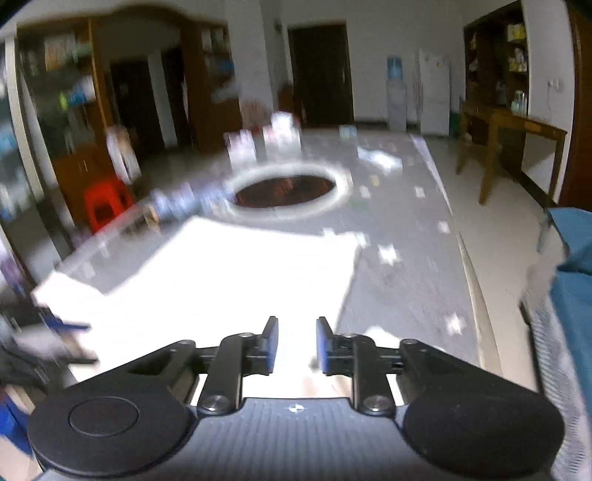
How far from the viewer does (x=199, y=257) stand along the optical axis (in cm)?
38.1

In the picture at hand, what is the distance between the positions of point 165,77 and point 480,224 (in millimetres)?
5053

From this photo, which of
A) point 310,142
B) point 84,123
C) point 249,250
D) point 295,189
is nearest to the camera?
point 249,250

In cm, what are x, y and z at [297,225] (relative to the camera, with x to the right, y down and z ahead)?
(0.3, -4.9, 43.9)

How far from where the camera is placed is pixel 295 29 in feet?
11.745

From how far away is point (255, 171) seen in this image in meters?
0.707

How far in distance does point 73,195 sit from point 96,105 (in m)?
0.872

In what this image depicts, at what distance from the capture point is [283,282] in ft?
1.048

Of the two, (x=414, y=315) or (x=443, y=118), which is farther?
(x=443, y=118)

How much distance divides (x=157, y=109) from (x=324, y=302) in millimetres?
5296

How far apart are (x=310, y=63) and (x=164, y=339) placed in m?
5.047

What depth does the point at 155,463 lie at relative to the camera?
3.4 cm

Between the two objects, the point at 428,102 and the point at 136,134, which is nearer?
the point at 428,102

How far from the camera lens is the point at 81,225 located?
158.7 cm

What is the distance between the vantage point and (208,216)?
1.656 ft

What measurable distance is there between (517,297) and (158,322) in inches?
59.40

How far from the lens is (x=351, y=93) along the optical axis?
4104 mm

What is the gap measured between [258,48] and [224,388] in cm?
457.3

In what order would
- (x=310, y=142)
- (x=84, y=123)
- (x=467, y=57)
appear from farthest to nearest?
(x=467, y=57), (x=84, y=123), (x=310, y=142)

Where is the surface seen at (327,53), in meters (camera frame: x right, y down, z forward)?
(0.536, -3.471, 3.769)

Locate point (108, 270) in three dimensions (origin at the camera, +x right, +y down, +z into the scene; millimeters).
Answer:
(-321, 24, 391)

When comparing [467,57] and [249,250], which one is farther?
[467,57]

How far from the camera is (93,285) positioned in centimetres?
36.0
